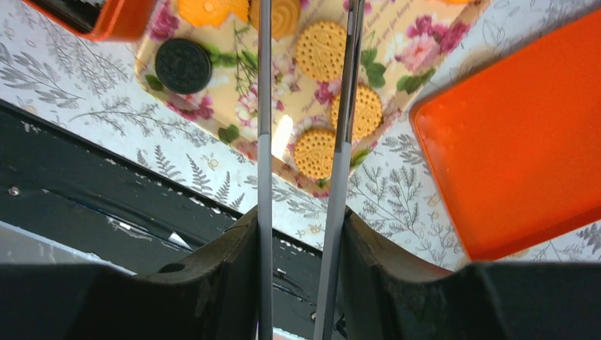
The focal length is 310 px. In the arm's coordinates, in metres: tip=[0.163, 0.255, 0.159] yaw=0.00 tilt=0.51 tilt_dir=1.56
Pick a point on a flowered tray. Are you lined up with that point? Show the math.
Flowered tray: at (414, 28)
Going straight down, the gripper lands at: (302, 138)
Offset right in the picture ~ 0.096 m
Offset up in the picture ~ 0.093 m
Picture right, in the arm's axes = (cos(yaw), sin(yaw)) = (cos(0.00), sin(0.00)) = (1.000, 0.000)
Picture up, in the arm's axes = (-sin(yaw), cos(yaw)) = (0.000, 1.000)
Move = offset right * picture right + offset up * picture up = 0.096 * (1.000, 0.000) + 0.093 * (0.000, 1.000) = (0.096, 0.093) m
Goal = tip + move = (0.163, 0.255) + (0.096, 0.093) = (0.259, 0.348) m
Length of the move = sqrt(0.096**2 + 0.093**2) = 0.134 m
Lined up (within 0.02 m)? 0.134 >= 0.02, so no
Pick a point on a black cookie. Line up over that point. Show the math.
Black cookie: at (182, 63)
Going straight down, the gripper lands at: (302, 138)
Offset right in the picture ~ -0.100 m
Offset up in the picture ~ 0.067 m
Picture right, in the arm's axes = (cos(yaw), sin(yaw)) = (cos(0.00), sin(0.00)) = (1.000, 0.000)
Picture up, in the arm's axes = (-sin(yaw), cos(yaw)) = (0.000, 1.000)
Move = offset right * picture right + offset up * picture up = -0.100 * (1.000, 0.000) + 0.067 * (0.000, 1.000) = (-0.100, 0.067) m
Goal = tip + move = (0.163, 0.255) + (-0.100, 0.067) = (0.063, 0.322) m
Length of the move = sqrt((-0.100)**2 + 0.067**2) = 0.120 m
Lined up already (within 0.02 m)? 0.120 >= 0.02, so no
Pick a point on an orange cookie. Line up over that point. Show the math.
Orange cookie: at (314, 148)
Going straight down, the gripper lands at: (302, 138)
Offset right in the picture ~ 0.011 m
Offset up in the picture ~ -0.010 m
Picture right, in the arm's axes = (cos(yaw), sin(yaw)) = (cos(0.00), sin(0.00)) = (1.000, 0.000)
Picture up, in the arm's axes = (-sin(yaw), cos(yaw)) = (0.000, 1.000)
Move = offset right * picture right + offset up * picture up = 0.011 * (1.000, 0.000) + (-0.010) * (0.000, 1.000) = (0.011, -0.010) m
Goal = tip + move = (0.163, 0.255) + (0.011, -0.010) = (0.174, 0.245) m
Length of the move = sqrt(0.011**2 + (-0.010)**2) = 0.015 m
Lined up already (within 0.02 m)? 0.015 < 0.02, so yes
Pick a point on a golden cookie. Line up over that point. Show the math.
Golden cookie: at (322, 39)
Going straight down, the gripper lands at: (302, 138)
Offset right in the picture ~ 0.017 m
Offset up in the picture ~ 0.085 m
Picture right, in the arm's axes = (cos(yaw), sin(yaw)) = (cos(0.00), sin(0.00)) = (1.000, 0.000)
Picture up, in the arm's axes = (-sin(yaw), cos(yaw)) = (0.000, 1.000)
Move = offset right * picture right + offset up * picture up = 0.017 * (1.000, 0.000) + 0.085 * (0.000, 1.000) = (0.017, 0.085) m
Goal = tip + move = (0.163, 0.255) + (0.017, 0.085) = (0.180, 0.340) m
Length of the move = sqrt(0.017**2 + 0.085**2) = 0.087 m
Lined up already (within 0.02 m)? 0.087 >= 0.02, so no
